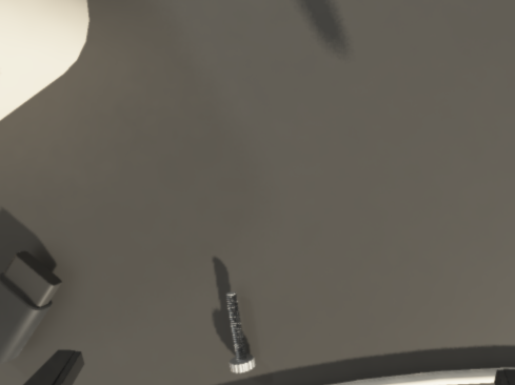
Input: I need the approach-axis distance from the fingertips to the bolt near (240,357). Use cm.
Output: around 4.2 centimetres
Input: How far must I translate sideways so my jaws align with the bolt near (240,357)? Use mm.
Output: left by 23 millimetres
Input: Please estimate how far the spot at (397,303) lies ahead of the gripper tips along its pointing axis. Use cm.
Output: around 4.8 centimetres
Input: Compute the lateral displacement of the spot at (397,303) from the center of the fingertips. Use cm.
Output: right by 3.5 centimetres
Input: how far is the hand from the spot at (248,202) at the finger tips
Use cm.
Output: around 7.3 centimetres
